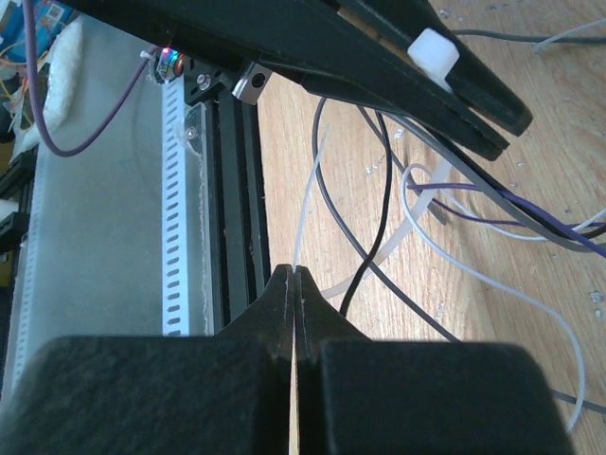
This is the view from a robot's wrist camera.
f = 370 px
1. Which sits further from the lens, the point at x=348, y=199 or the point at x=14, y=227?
It would be the point at x=14, y=227.
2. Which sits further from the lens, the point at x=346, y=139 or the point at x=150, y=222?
It would be the point at x=150, y=222.
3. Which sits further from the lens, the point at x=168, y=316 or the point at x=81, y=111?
It would be the point at x=81, y=111.
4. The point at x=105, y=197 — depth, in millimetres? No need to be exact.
454 millimeters, roughly.
